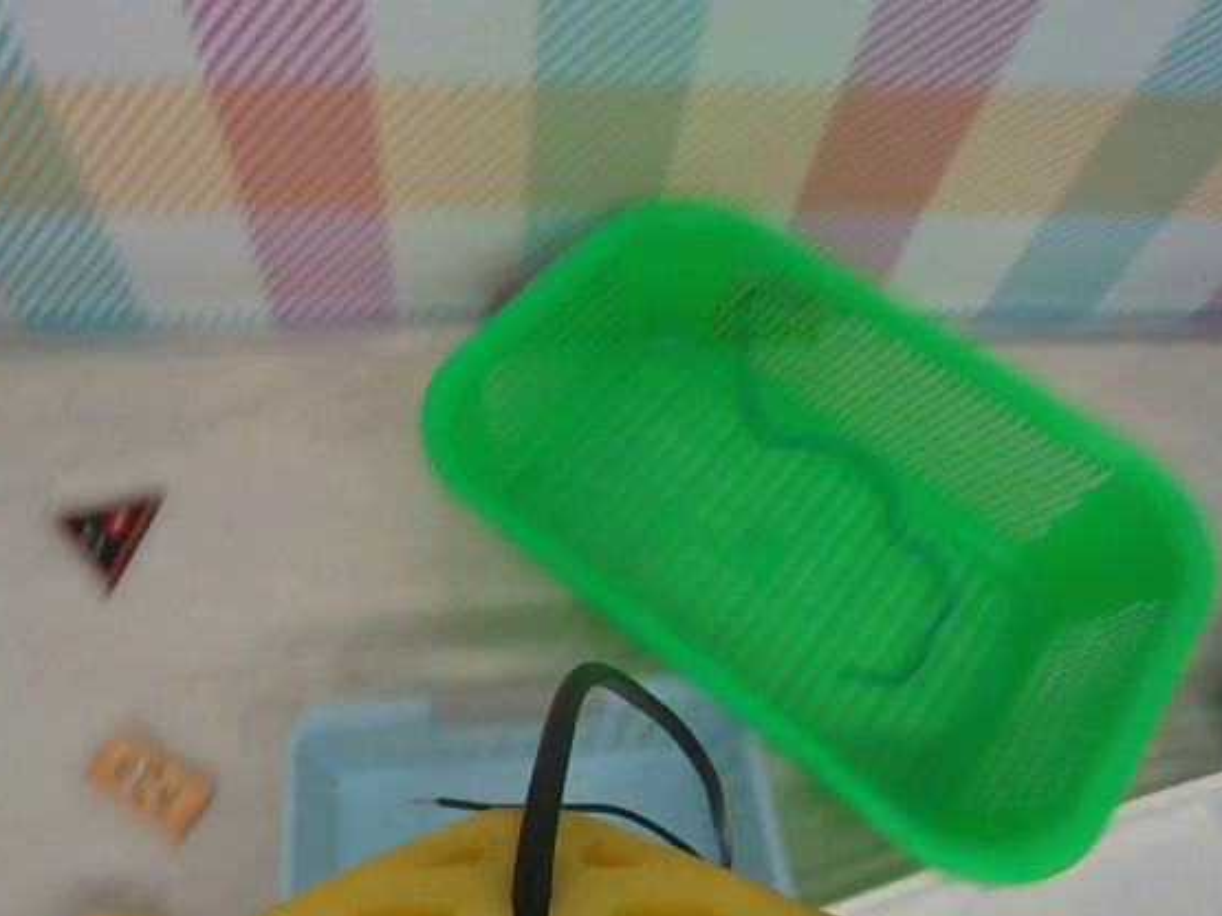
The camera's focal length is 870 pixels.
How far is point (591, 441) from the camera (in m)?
0.55
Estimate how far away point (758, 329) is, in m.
0.56
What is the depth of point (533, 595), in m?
0.51
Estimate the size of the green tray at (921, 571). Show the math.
Real size ≈ 37.5 cm
Edges: (544, 275), (1144, 745)
Size in the image = √((1144 − 544)² + (745 − 275)²) = 762 px
